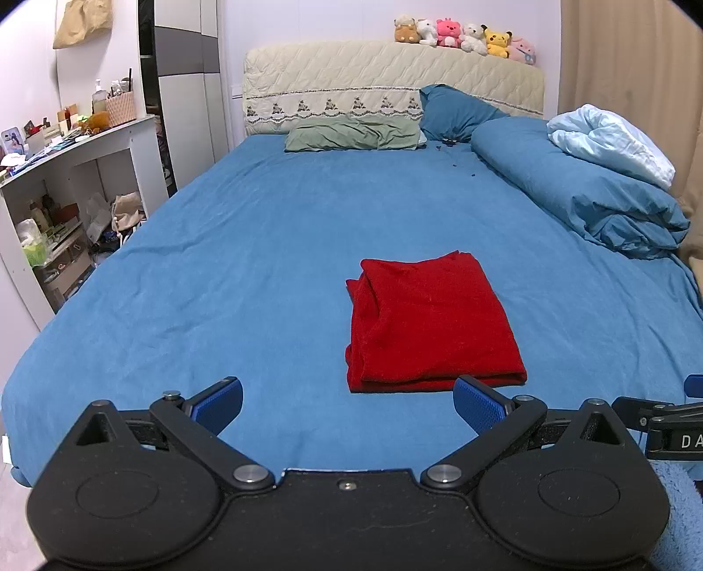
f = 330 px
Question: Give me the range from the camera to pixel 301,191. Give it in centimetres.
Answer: approx. 88.7 centimetres

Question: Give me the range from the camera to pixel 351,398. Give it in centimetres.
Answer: approx. 35.6 centimetres

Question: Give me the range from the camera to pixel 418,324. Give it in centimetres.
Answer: approx. 42.0 centimetres

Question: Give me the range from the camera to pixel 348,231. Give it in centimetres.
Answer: approx. 68.1 centimetres

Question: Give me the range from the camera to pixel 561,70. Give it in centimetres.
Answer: approx. 98.0 centimetres

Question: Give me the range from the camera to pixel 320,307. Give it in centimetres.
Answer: approx. 48.4 centimetres

